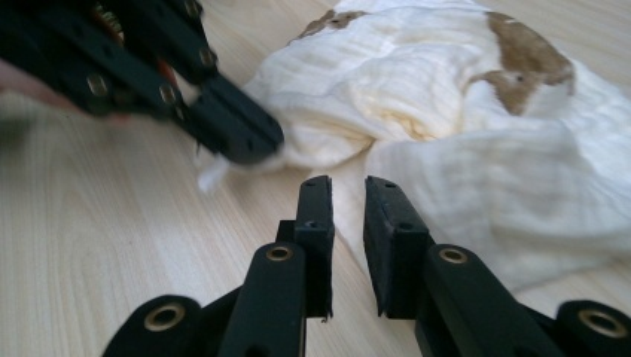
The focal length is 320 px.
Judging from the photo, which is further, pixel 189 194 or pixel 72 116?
pixel 72 116

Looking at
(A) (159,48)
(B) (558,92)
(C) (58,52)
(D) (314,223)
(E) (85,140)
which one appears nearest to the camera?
(D) (314,223)

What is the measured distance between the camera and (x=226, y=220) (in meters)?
0.170

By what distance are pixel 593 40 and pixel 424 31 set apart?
9.7 cm

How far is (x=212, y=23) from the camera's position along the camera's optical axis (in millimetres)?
260

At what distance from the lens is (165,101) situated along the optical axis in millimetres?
121

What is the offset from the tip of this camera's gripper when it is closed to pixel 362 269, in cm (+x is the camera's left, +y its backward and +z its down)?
(-1.3, -3.4, 3.3)

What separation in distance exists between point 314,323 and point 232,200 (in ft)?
0.253

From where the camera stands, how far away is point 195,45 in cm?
13.5

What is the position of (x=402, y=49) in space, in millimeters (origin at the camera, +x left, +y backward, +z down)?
(-49, -180, -73)

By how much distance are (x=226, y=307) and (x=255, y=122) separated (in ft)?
0.308

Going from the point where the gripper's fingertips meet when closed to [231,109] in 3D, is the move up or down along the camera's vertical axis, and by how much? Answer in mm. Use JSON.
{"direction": "up", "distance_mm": 38}

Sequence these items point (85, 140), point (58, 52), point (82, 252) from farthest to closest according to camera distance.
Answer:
point (85, 140)
point (82, 252)
point (58, 52)

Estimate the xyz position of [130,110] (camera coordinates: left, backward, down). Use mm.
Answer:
(71, -124, -27)

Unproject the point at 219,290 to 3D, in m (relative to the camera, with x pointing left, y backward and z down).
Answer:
(0.045, -0.153, 0.053)

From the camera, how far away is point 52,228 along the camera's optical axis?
0.190 metres

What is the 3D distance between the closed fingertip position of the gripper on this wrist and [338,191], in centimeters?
5.3

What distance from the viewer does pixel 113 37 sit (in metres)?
0.129

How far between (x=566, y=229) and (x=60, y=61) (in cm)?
19.9

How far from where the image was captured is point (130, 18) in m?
0.128

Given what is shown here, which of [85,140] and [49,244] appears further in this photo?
[85,140]

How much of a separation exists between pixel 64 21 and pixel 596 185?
20.6 centimetres

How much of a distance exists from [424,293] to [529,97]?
126mm

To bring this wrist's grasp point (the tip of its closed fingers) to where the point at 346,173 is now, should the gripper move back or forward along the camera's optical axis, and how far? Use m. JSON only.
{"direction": "forward", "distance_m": 0.056}

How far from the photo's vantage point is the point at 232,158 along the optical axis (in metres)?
0.142

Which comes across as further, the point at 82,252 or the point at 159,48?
the point at 82,252

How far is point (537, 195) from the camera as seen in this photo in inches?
5.18
